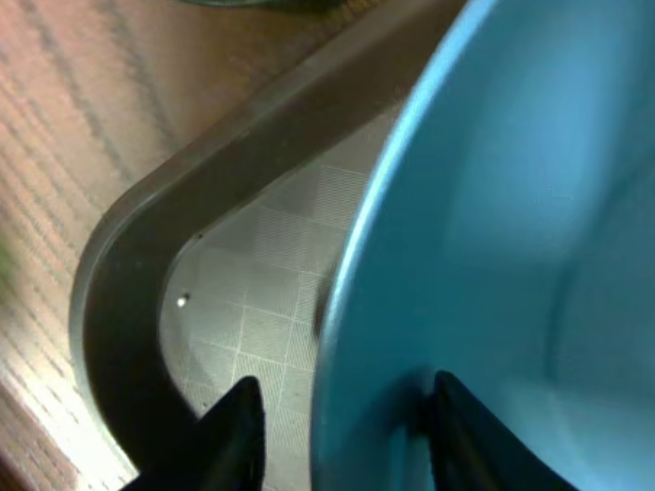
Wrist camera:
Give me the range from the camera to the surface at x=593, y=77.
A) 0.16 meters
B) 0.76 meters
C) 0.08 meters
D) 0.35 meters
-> C) 0.08 meters
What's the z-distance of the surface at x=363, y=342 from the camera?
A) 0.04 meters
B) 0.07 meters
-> B) 0.07 meters
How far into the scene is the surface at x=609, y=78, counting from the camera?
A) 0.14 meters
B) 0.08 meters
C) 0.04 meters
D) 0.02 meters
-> B) 0.08 meters
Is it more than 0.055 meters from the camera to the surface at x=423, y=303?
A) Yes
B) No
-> A) Yes
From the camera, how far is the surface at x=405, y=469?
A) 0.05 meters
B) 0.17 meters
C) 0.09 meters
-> C) 0.09 meters
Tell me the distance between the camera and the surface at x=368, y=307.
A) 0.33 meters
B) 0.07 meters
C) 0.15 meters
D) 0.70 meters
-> B) 0.07 meters
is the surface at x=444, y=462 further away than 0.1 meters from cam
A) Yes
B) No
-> B) No
